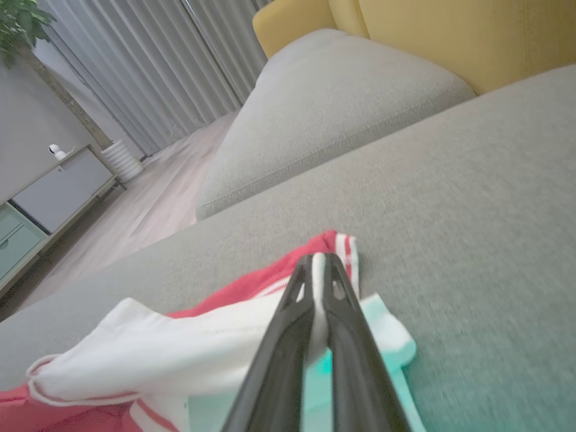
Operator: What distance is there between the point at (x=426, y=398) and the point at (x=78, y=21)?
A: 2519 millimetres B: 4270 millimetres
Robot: B: 4270 millimetres
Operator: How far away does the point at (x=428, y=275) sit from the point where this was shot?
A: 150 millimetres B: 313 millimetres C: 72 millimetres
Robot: A: 150 millimetres
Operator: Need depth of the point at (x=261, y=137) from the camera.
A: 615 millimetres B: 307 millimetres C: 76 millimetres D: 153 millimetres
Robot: A: 615 millimetres
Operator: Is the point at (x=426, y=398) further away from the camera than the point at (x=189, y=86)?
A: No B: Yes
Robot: A: No
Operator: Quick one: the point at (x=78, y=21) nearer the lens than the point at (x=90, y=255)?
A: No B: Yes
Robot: A: No
